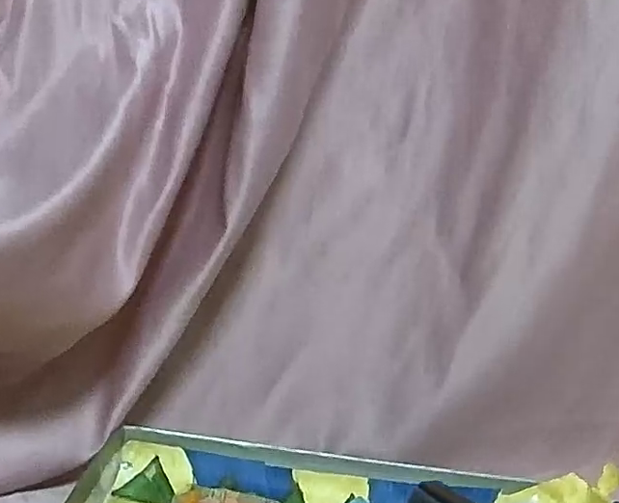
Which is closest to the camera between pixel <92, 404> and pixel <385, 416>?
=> pixel <92, 404>
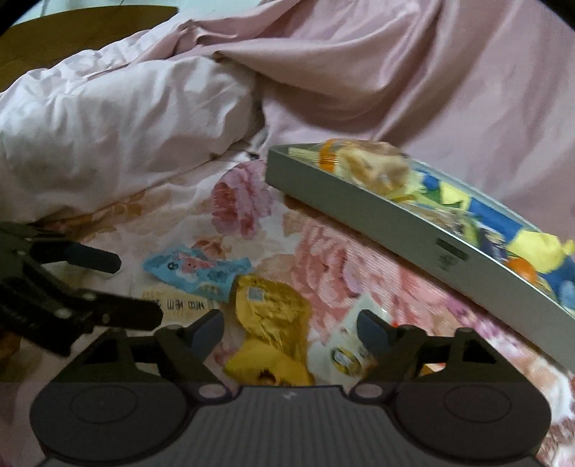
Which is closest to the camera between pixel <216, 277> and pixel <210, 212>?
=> pixel <216, 277>
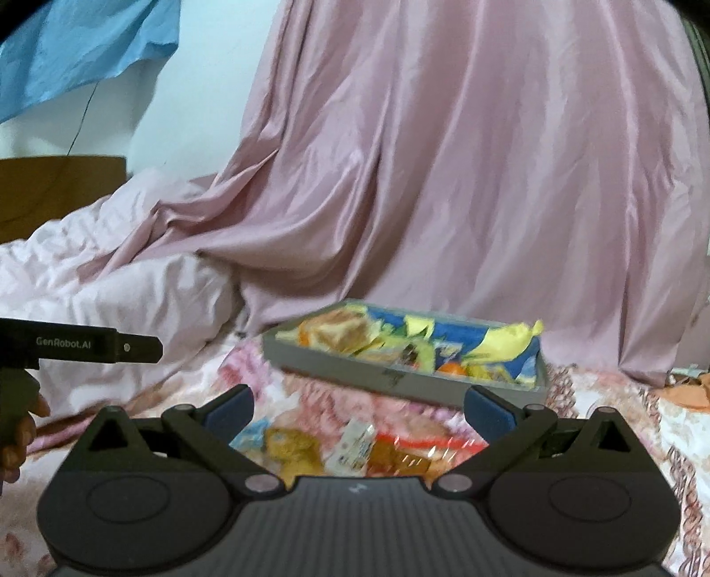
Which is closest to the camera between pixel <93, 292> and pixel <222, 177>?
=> pixel <93, 292>
